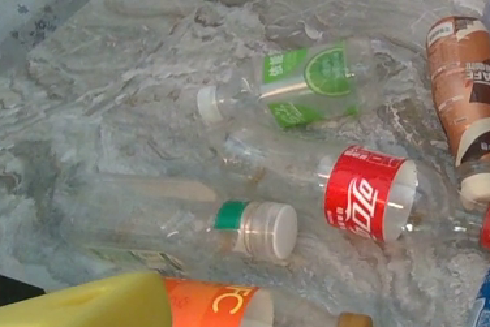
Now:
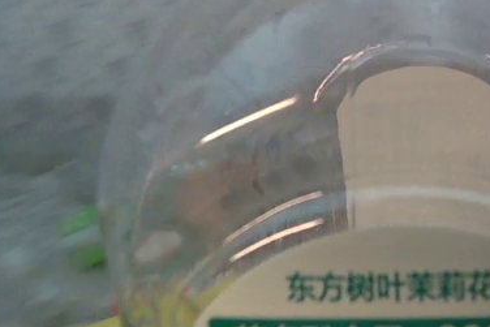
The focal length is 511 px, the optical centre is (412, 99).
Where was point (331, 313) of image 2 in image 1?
moved
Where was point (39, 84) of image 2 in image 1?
out of view
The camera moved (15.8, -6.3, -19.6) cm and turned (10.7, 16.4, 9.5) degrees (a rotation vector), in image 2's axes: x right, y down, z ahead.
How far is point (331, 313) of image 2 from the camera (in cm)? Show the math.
In image 1: it moved, so can't triangulate
Depth by eye ≈ 4.2 cm
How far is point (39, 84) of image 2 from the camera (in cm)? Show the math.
In image 1: out of view, so can't triangulate
Depth by eye ≈ 76.9 cm
